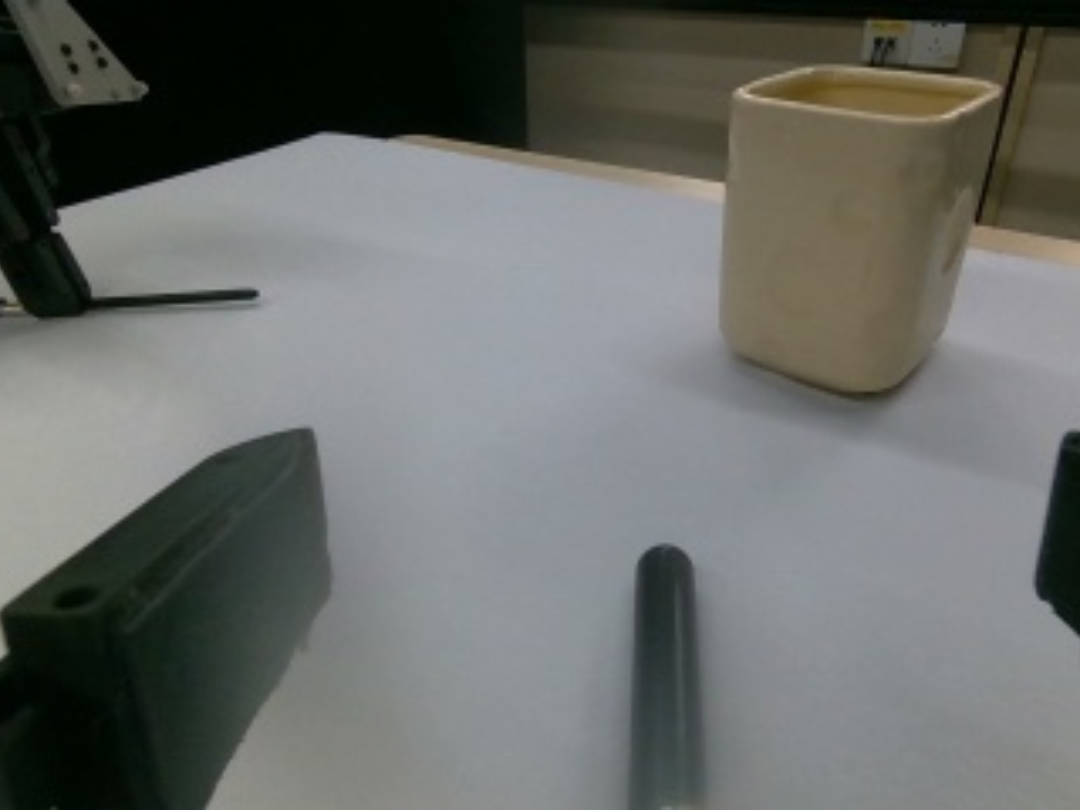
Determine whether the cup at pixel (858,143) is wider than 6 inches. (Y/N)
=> N
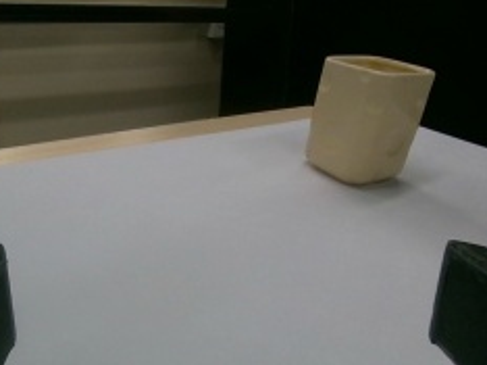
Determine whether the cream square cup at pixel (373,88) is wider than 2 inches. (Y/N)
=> Y
